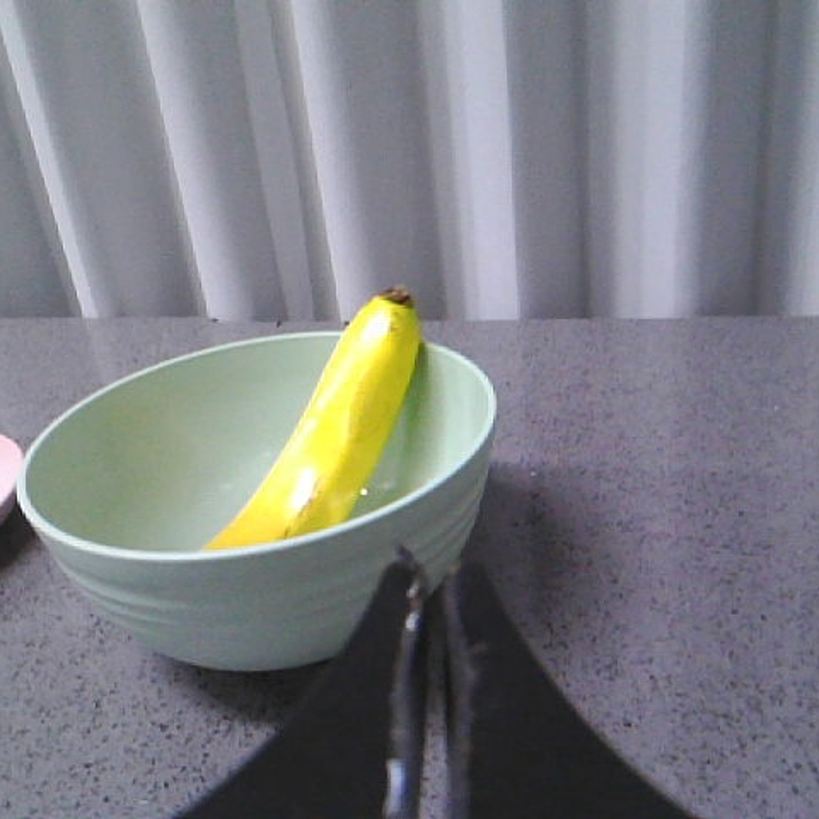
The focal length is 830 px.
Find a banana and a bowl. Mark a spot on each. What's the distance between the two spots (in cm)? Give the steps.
Banana: pixel (307, 493), depth ≈ 38.2 cm
Bowl: pixel (130, 482), depth ≈ 40.0 cm
Offset in the image plane ≈ 8.7 cm
Depth offset = 40.0 - 38.2 = 1.8 cm
Straight-line distance = √(offset in the image plane² + depth offset²) = √(8.7² + 1.8²) = 8.9 cm
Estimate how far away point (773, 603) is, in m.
0.361
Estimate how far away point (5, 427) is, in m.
0.608
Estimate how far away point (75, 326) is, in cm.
80.8
